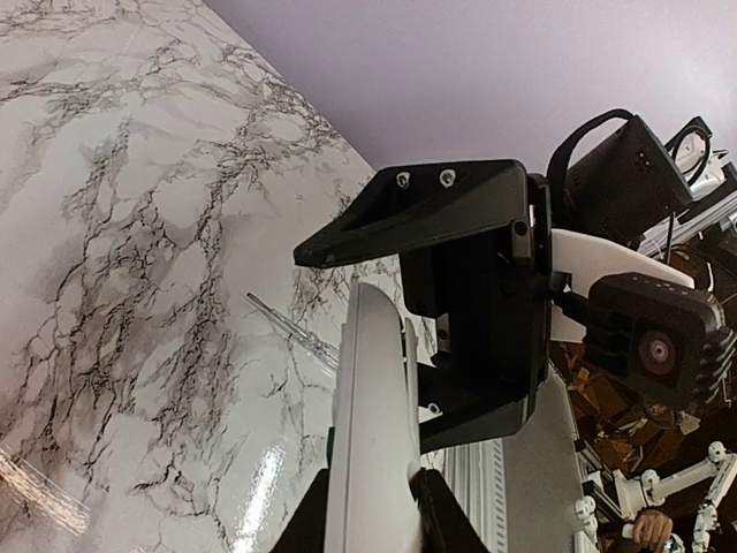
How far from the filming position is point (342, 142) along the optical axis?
1.957 ft

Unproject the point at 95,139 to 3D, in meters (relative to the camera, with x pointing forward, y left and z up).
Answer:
(0.229, 0.214, 0.110)

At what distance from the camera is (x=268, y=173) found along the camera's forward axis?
1.275 feet

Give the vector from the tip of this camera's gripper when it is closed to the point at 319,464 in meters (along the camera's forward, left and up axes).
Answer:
(0.157, 0.040, -0.073)

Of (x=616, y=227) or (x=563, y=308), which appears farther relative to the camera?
(x=616, y=227)

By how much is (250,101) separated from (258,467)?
0.417 metres

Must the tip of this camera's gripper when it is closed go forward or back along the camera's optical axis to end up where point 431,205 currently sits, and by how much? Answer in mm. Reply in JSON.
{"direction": "forward", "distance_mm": 24}

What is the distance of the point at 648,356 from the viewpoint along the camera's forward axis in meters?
0.106

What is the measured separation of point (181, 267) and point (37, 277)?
103mm

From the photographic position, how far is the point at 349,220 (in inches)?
5.13

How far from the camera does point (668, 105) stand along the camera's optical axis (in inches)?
20.00

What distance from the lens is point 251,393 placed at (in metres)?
0.241

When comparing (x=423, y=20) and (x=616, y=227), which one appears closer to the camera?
(x=616, y=227)

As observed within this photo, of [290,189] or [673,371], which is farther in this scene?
[290,189]

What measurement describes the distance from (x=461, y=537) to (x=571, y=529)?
662mm

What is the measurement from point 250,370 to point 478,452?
11.56 inches

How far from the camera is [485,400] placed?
154 millimetres

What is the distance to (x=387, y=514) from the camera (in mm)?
63

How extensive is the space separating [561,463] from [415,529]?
711 millimetres

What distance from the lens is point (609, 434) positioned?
262.2cm

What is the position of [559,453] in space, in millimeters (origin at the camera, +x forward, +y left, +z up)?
(632, -346, -318)

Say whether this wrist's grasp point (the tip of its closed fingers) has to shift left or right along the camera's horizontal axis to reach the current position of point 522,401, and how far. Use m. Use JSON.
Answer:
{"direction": "right", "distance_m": 0.061}

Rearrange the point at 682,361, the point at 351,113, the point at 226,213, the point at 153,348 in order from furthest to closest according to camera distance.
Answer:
the point at 351,113 → the point at 226,213 → the point at 153,348 → the point at 682,361

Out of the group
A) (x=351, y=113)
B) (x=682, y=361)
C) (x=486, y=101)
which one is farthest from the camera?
(x=351, y=113)

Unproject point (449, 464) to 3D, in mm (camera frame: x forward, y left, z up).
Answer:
(359, -74, -181)

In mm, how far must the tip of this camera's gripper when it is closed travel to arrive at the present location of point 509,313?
90

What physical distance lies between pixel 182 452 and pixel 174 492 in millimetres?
24
